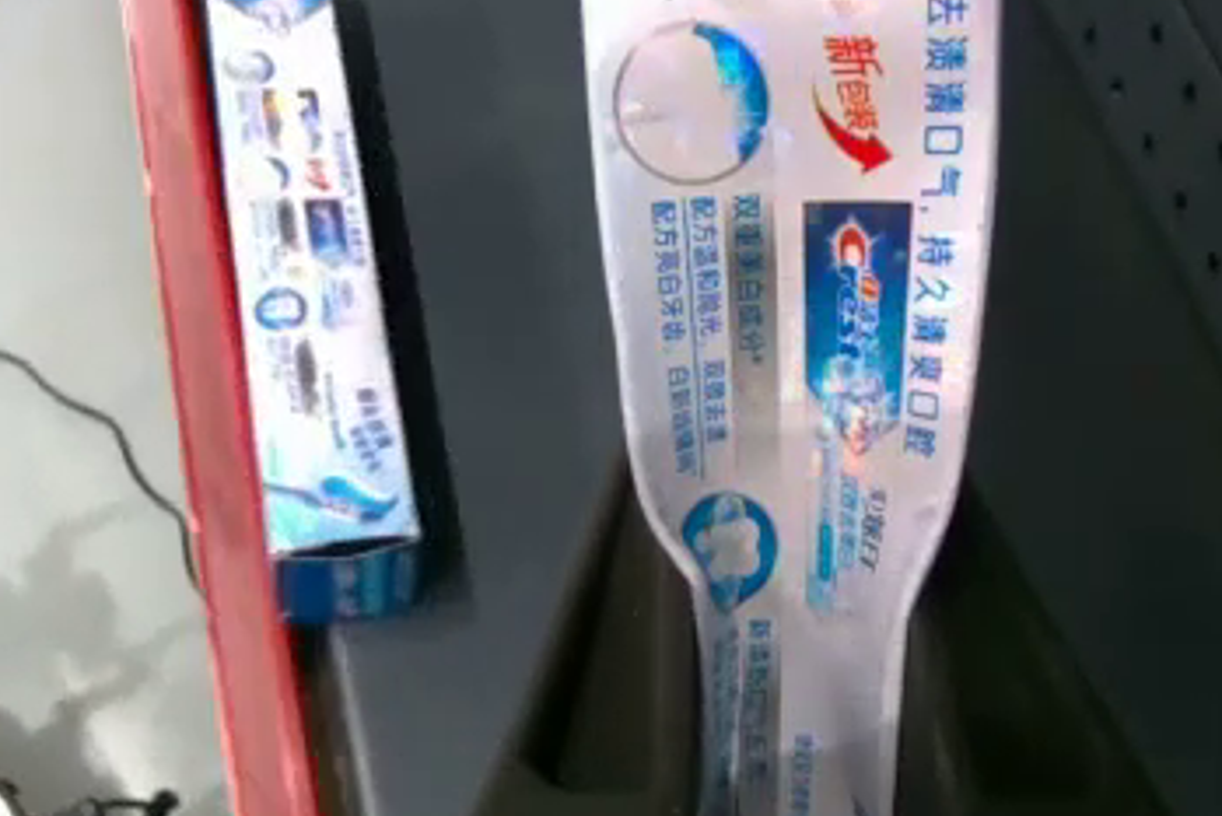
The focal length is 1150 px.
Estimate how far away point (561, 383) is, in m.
0.317
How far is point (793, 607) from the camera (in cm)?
9.6
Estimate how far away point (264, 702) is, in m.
0.271
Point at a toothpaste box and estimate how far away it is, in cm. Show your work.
Pixel: (320, 372)
Opposite edges: (236, 255), (367, 237)
Size in the image = √((367 - 236)² + (255 - 237)²) = 132 px
True size ≈ 3.0 cm
Distance = focal length · true size / size in the image = 1150 · 3.0 / 132 = 26.1 cm
